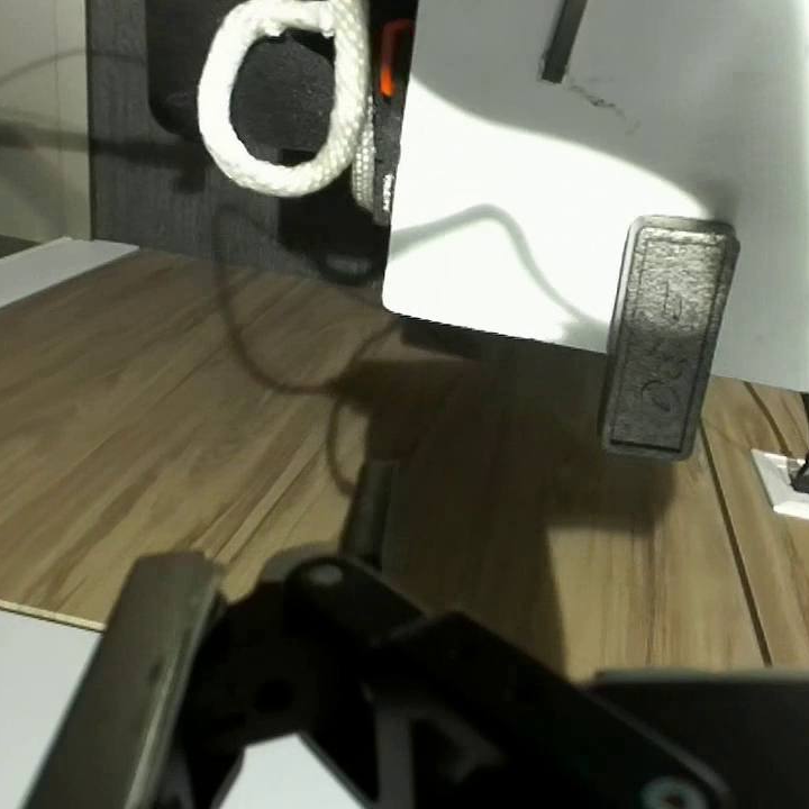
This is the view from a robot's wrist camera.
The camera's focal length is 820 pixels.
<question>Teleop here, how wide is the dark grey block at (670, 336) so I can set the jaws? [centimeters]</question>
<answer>around 5.3 centimeters</answer>
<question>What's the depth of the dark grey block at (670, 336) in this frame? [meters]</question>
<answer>around 0.416 meters</answer>
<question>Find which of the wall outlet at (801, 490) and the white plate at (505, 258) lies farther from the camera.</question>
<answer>the wall outlet</answer>
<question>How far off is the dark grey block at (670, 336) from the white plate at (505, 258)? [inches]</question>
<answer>around 3.8 inches</answer>
